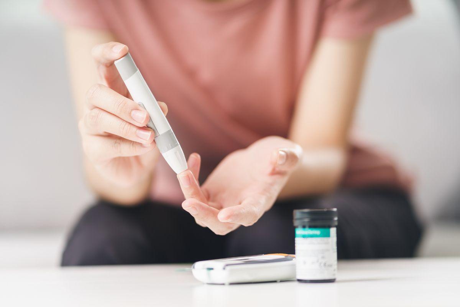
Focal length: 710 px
What is the depth value of the spot at [110, 226] in cm?
74.2 cm
What distance separates the black bottle cap at [316, 217] from the test strip bottle at [315, 245] in cm?
2.0 cm
Using depth, how far is the lancing device at [154, 113] from the spot at [110, 226] in cm?
23.3 cm
Compared to the test strip bottle at [315, 245], how much farther from the lens is the spot at [204, 250] in cm?
29.4 cm
How far is the lancing device from me, looking through this camera in cm?
54.6 cm
What is the distance between the camera and the black bottle cap in cm?
51.6 cm
What distance is the spot at [229, 213] from the camera at in cm?
52.2 cm
What is the Euclidean distance between the spot at [204, 250] and the spot at [229, 213] in cm?
29.6 cm
